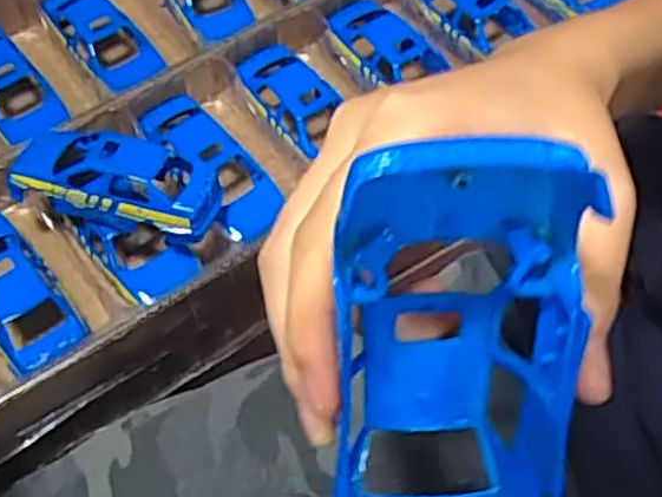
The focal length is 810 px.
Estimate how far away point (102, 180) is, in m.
0.48
